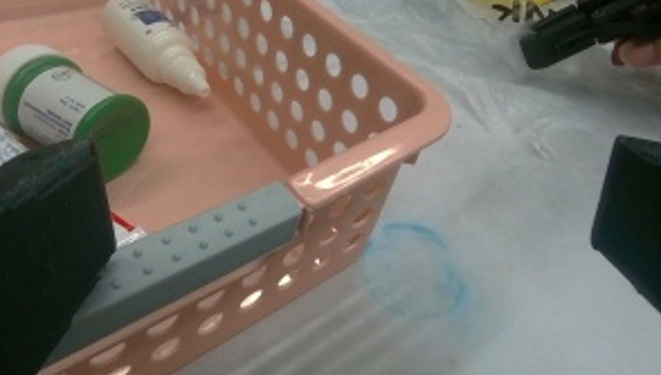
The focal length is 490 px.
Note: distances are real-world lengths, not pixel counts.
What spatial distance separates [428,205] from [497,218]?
0.117ft

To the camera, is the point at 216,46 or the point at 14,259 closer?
the point at 14,259

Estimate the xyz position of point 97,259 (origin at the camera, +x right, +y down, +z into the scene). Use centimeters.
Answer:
(-3.8, 1.2, 8.0)

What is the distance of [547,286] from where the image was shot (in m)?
0.22

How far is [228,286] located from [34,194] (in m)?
0.08

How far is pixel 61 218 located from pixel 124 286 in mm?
17

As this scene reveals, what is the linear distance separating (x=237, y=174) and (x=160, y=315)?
4.37 inches

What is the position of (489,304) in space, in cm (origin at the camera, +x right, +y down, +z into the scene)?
(6.6, 4.9, 20.5)

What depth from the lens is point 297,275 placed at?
17.3cm

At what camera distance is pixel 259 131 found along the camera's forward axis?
0.24 meters

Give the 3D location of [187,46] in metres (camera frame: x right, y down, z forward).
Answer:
(-0.074, -0.074, 0.254)

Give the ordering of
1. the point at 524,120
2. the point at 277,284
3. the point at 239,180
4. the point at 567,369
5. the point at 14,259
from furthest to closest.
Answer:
1. the point at 524,120
2. the point at 239,180
3. the point at 567,369
4. the point at 277,284
5. the point at 14,259

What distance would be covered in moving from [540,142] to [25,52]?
0.27m

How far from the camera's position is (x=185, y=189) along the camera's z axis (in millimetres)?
218

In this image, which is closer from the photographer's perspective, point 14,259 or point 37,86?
point 14,259

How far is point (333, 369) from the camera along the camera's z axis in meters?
0.17

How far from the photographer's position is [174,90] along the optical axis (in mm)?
263

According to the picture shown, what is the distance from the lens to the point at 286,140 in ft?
0.73

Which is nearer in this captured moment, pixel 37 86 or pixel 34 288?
pixel 34 288

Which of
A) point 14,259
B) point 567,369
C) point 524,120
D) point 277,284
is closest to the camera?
point 14,259

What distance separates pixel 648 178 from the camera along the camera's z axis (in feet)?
0.25

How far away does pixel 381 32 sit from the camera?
34.8 centimetres

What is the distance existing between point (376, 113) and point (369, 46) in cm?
2.3
